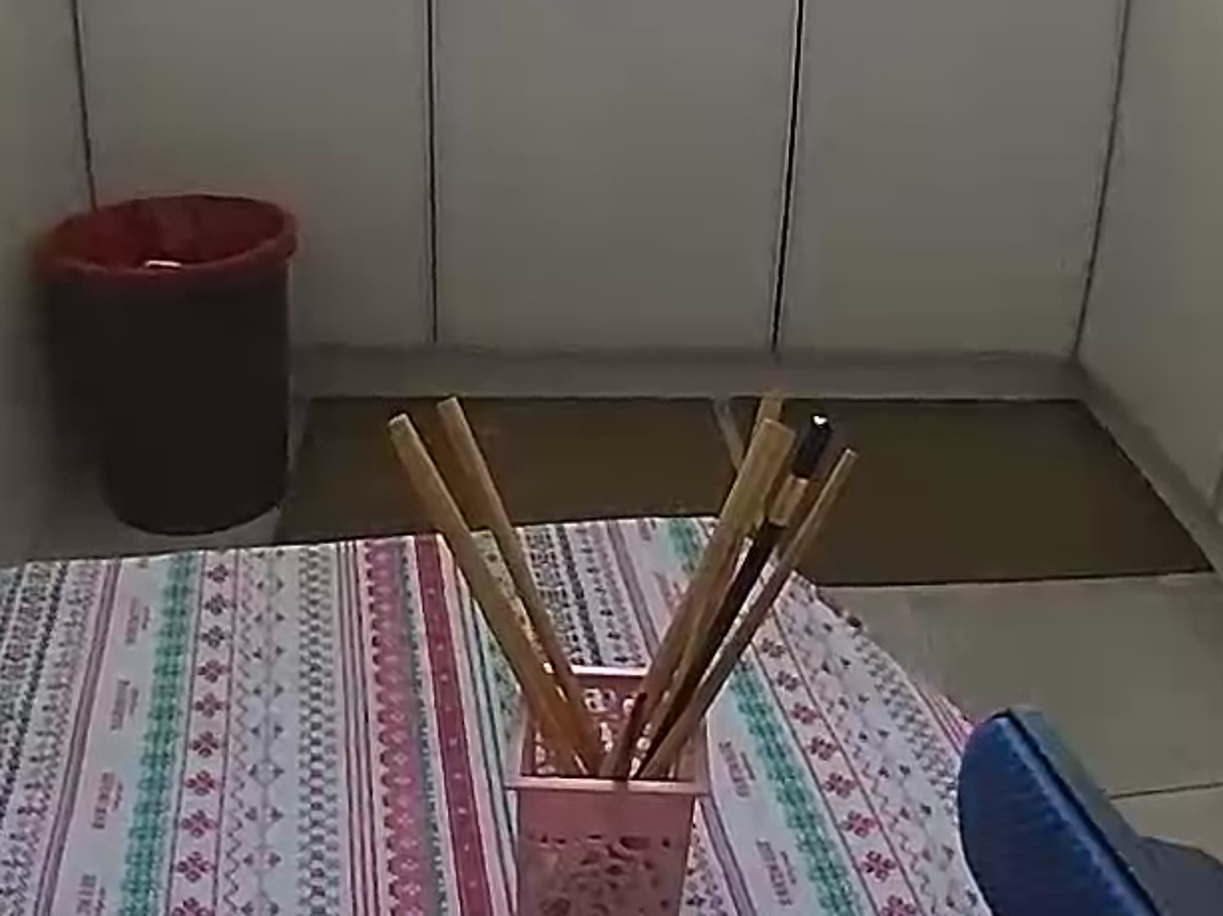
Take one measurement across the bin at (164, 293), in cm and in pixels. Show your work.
Physical span ≈ 24.8 cm
Edges: (50, 364), (287, 364)
Span in pixels = 287 - 50 = 237 px
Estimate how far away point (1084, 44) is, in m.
1.259
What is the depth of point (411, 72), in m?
1.314
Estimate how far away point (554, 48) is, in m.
1.297
